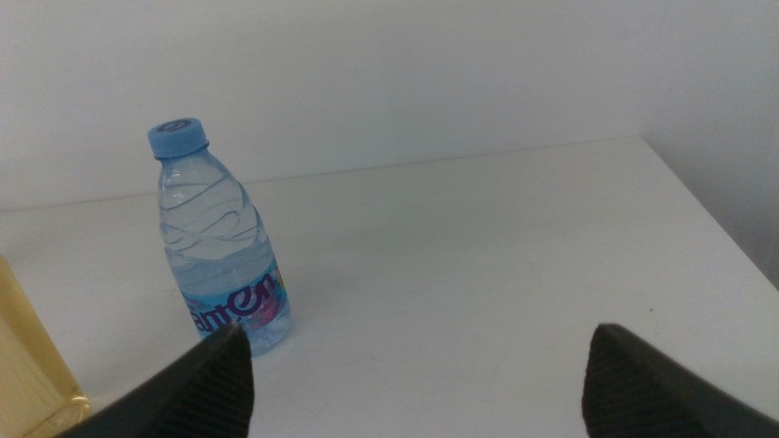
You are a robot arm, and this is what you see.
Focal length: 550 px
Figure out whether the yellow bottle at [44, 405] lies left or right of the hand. left
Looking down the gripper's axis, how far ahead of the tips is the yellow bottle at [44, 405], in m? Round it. 0.18
